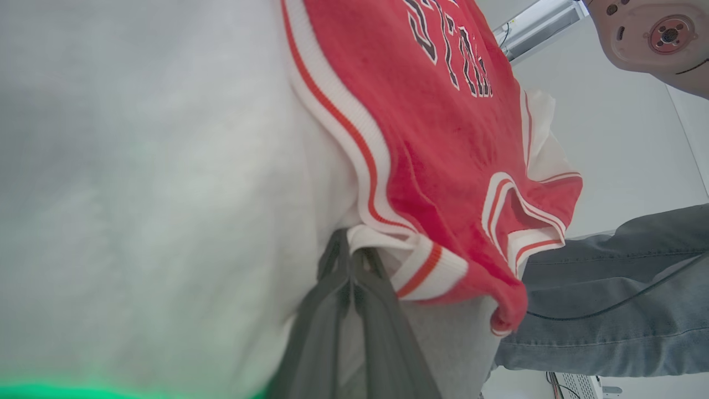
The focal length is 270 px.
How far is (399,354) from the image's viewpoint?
2.27 inches

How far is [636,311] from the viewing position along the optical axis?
1.471 feet

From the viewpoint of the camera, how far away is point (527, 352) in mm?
521

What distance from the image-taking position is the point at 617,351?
17.62 inches

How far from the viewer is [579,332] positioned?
483mm

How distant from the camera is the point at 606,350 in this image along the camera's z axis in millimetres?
455
